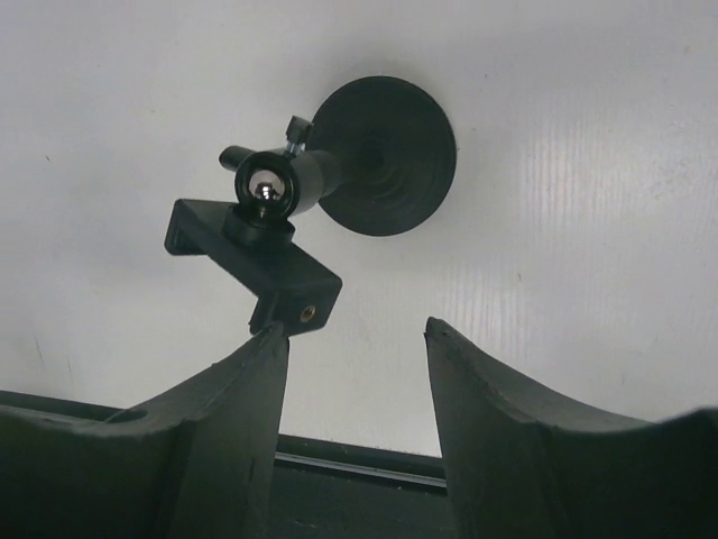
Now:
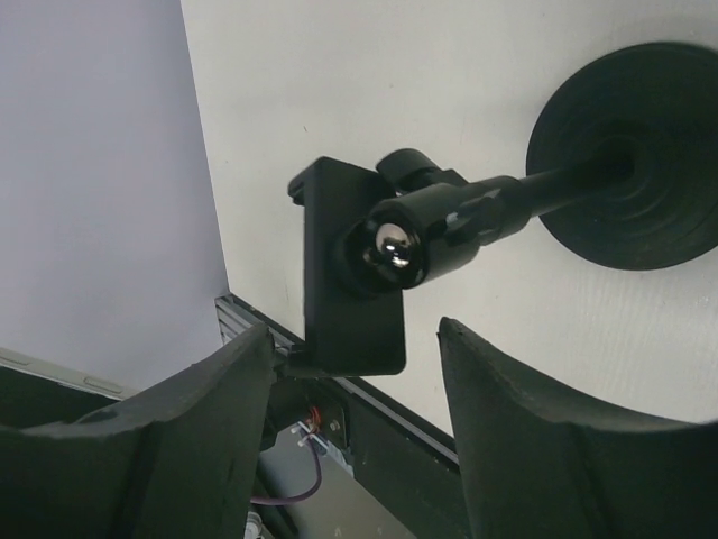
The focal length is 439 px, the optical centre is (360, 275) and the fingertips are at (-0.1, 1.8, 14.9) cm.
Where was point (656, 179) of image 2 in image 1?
[395, 166]
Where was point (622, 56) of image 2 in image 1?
[367, 82]
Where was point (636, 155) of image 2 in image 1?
[384, 151]
